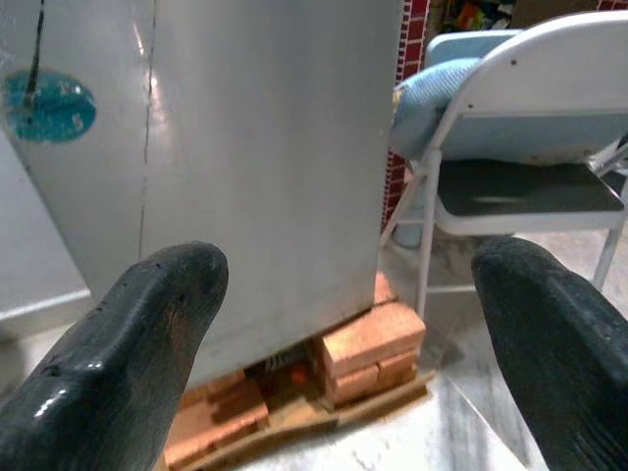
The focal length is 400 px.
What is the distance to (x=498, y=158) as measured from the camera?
0.834 meters

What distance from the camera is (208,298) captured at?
0.307 ft

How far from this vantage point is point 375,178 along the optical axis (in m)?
0.607

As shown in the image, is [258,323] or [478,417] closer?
[258,323]

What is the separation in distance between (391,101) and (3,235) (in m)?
0.855

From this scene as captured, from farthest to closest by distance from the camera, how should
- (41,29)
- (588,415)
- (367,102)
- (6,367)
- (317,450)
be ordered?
(6,367) > (317,450) > (367,102) > (41,29) > (588,415)

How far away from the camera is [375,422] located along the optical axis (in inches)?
31.92

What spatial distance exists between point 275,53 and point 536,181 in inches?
25.37

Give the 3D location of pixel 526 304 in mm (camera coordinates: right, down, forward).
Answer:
(43, 15, 80)

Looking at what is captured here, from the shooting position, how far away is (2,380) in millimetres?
894

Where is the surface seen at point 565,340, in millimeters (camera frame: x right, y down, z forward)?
(43, 19, 68)

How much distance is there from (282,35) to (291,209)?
222mm

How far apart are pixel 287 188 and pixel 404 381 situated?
0.531 metres

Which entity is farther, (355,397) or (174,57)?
(355,397)

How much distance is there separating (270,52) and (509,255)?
40.0cm

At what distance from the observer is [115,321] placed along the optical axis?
0.063m

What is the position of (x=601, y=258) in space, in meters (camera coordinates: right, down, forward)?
(0.615, 0.058, 0.851)

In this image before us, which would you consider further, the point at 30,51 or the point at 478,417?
the point at 478,417

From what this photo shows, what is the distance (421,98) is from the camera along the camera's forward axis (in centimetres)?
66.3

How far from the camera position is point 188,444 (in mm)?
719

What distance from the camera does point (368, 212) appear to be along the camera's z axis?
64.2cm

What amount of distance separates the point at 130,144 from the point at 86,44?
9.6 cm

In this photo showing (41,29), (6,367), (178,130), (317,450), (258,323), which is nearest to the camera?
(41,29)
